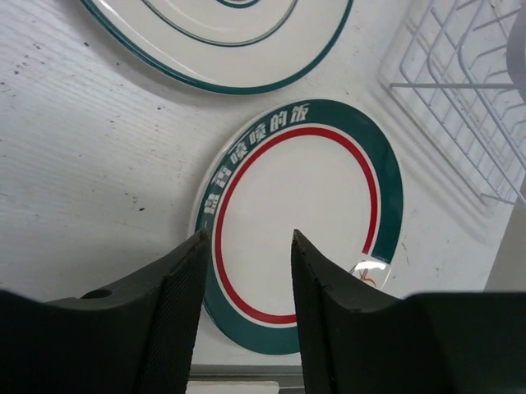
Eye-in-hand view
| the dish rack at column 455, row 66 ahead of fingertips along the gripper's pointing direction | 25.0 cm |
| the plate at column 311, row 167 approach depth from fingertips | 10.0 cm |
| the dish rack at column 455, row 66 side-to-side offset from the gripper axis | 21.2 cm right |
| L/R offset from the fingertips to the plate at column 311, row 167 | 4.3 cm right |
